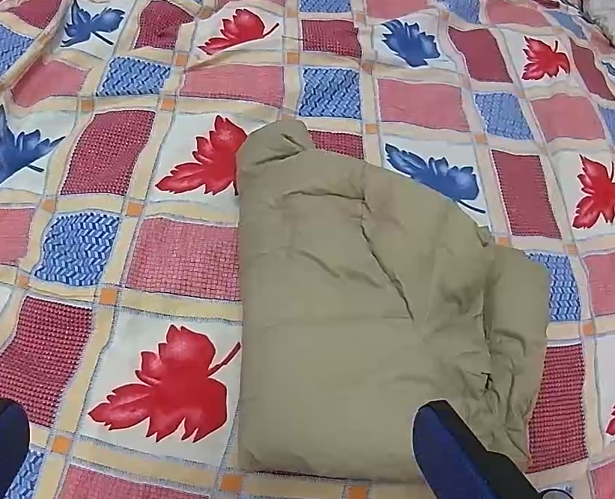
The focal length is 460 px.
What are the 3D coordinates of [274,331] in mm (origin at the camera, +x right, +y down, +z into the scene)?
(-27, 68, 384)

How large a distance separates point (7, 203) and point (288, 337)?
411 millimetres

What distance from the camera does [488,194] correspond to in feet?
2.030

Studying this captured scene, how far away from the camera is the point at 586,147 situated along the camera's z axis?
67.1cm

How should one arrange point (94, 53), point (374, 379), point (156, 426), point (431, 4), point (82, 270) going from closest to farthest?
point (374, 379), point (156, 426), point (82, 270), point (94, 53), point (431, 4)

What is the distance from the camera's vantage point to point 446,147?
655mm

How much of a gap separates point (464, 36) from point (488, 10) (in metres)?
0.128

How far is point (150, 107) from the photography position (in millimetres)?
599

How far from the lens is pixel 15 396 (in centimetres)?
38.7

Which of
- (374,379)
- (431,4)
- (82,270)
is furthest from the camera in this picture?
(431,4)

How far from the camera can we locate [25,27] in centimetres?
57.8

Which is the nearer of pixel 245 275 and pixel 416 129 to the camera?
pixel 245 275

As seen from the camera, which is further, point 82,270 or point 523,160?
point 523,160

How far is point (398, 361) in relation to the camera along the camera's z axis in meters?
0.371

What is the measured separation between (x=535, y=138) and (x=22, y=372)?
79.7 cm

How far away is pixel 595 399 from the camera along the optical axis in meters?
0.474

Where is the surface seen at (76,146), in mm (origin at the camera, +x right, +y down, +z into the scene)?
(-303, -143, 553)

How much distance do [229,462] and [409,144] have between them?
0.485 m

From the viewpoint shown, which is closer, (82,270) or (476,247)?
(476,247)

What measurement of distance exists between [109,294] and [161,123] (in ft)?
0.841

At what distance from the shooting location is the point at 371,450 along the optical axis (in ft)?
1.086

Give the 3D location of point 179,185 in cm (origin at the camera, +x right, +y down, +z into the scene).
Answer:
(-15.8, -8.0, 55.7)

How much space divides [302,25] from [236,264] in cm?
44.2
